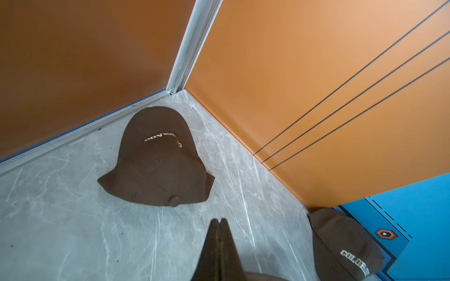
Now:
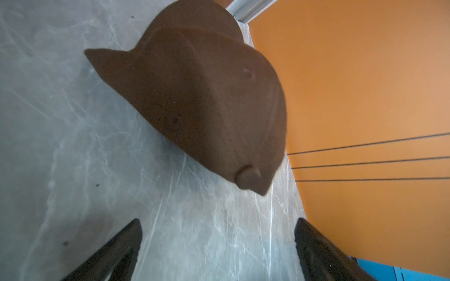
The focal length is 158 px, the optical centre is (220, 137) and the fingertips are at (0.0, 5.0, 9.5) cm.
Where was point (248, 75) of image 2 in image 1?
[156, 163]
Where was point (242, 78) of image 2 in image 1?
[155, 165]
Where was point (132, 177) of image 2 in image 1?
[137, 223]
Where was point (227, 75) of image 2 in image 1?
[147, 169]
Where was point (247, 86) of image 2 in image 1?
[158, 167]
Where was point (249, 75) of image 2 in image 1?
[159, 161]
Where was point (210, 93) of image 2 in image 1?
[143, 180]
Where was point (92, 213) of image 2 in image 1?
[124, 245]
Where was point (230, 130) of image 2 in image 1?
[154, 189]
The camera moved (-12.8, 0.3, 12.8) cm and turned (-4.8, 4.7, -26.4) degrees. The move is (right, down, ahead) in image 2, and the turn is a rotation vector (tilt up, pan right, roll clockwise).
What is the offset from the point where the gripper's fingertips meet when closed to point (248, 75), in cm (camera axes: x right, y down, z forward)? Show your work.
Same point in image 1: (156, 163)
Lens distortion: small
Corrected for the turn = (156, 163) rotated by (4.8, -4.7, 26.4) degrees = (139, 116)
Disparity in x = 139 - 248 = -109 px
Pixels from centre = 139 - 220 = -81 px
Depth = (focal length * move right - pixels from centre * move ahead) / disparity = (158 * (-12.8) - (-81) * 12.8) / (-109) = (-2022.4 - (-1036.8)) / (-109) = -985.6 / (-109) = 9.0 cm
Right of the camera ≈ 1.6 cm
Down from the camera ≈ -3.3 cm
From the fingertips = (right, down, depth) - fingertips = (1.6, -3.3, 9.0) - (0.0, 5.0, 9.5) = (1.6, -8.3, -0.5) cm
Between the fingers? no
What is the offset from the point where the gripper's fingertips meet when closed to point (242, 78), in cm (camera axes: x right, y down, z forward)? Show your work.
Same point in image 1: (155, 165)
Lens distortion: small
Corrected for the turn = (155, 165) rotated by (4.8, -4.7, 26.4) degrees = (137, 117)
Disparity in x = 137 - 242 = -105 px
Pixels from centre = 137 - 220 = -83 px
Depth = (focal length * move right - pixels from centre * move ahead) / disparity = (158 * (-12.8) - (-83) * 12.8) / (-105) = (-2022.4 - (-1062.4)) / (-105) = -960 / (-105) = 9.1 cm
Right of the camera = (x - centre x) * depth / focal length = (242 - 220) * 9.1 / 158 = 1.3 cm
Down from the camera = (y - centre y) * depth / focal length = (78 - 137) * 9.1 / 158 = -3.4 cm
From the fingertips = (right, down, depth) - fingertips = (1.3, -3.4, 9.1) - (0.0, 5.0, 9.5) = (1.3, -8.4, -0.4) cm
Between the fingers? no
